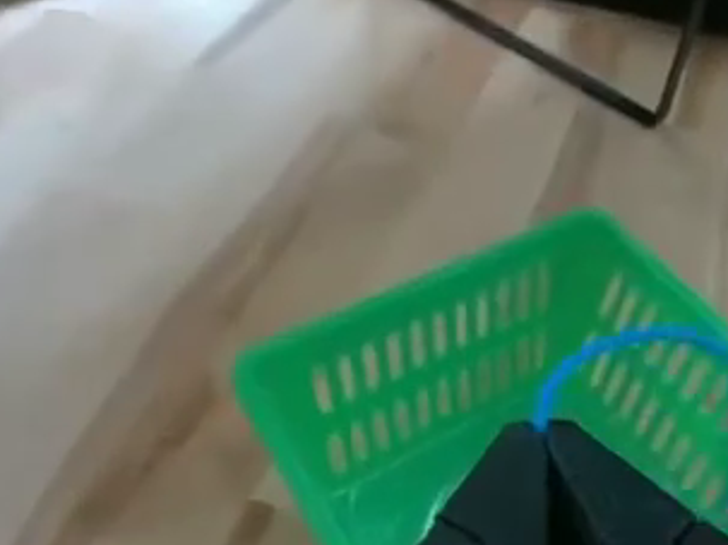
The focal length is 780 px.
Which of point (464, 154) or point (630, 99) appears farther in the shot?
point (630, 99)

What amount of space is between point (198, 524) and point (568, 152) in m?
0.213

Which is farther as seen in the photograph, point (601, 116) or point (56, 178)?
point (601, 116)

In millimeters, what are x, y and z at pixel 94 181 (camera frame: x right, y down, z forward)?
(-103, -35, 322)

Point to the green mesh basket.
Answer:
(491, 356)

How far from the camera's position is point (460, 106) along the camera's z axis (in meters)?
0.355

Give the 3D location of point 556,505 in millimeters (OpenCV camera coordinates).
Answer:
(21, 25, 80)

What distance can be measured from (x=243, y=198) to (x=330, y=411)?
13.7 cm

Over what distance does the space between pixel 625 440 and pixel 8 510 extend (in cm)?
17.3

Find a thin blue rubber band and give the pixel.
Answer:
[661, 344]

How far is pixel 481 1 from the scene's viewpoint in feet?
1.390

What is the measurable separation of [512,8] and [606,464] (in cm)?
37.5

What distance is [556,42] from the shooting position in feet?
1.290

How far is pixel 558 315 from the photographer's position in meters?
0.222

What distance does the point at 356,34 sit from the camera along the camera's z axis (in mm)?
400

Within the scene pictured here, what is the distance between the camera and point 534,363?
0.760 feet

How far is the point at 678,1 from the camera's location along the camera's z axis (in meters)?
0.400

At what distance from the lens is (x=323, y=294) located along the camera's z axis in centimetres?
27.6
